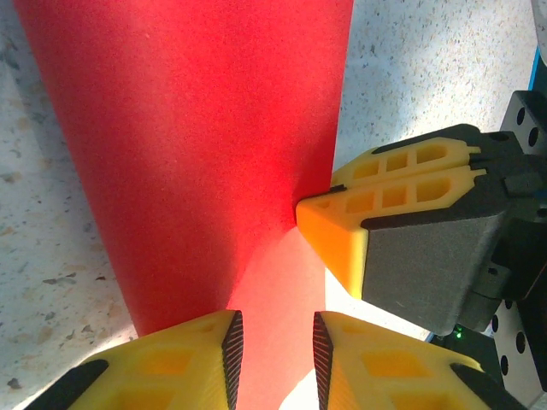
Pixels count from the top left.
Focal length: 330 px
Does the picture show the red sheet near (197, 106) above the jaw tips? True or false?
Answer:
True.
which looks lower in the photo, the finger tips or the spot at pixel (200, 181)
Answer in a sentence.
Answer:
In the photo, the finger tips appear lower than the spot at pixel (200, 181).
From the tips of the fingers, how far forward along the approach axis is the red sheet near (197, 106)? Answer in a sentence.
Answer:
Looking down the gripper's axis, the fingertips are behind the red sheet near (197, 106) by 1.5 cm.
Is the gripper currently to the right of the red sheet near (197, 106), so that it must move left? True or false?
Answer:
true
